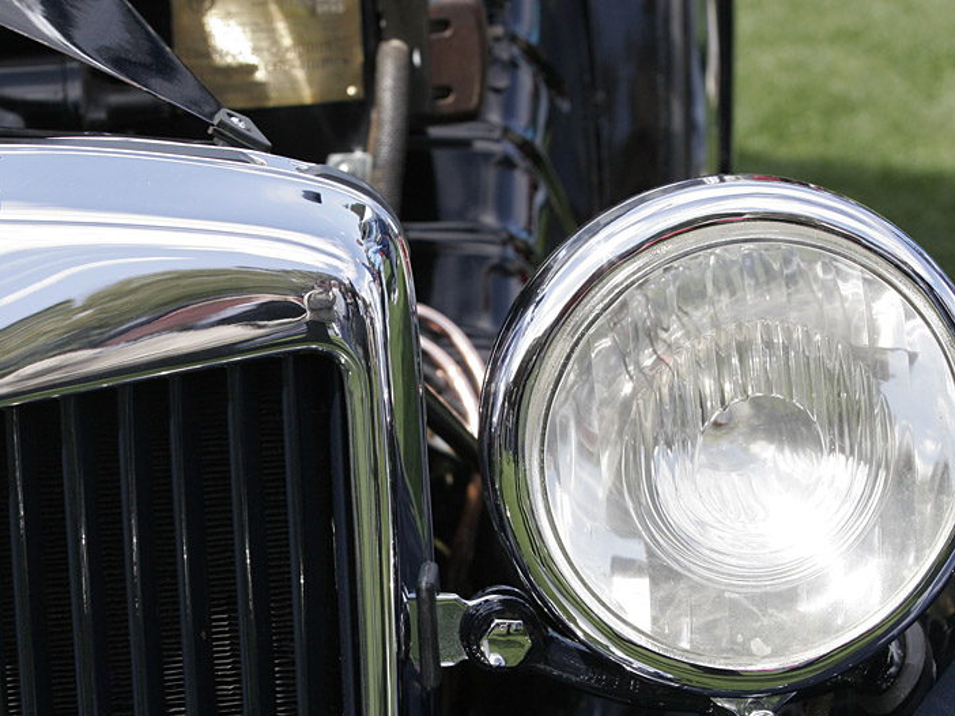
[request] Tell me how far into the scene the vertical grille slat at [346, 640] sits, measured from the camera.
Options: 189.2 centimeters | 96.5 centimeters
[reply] 96.5 centimeters
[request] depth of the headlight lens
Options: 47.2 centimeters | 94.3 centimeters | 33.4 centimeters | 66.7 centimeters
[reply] 94.3 centimeters
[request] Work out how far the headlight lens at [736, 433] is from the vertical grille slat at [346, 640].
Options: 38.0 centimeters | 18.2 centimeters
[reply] 18.2 centimeters
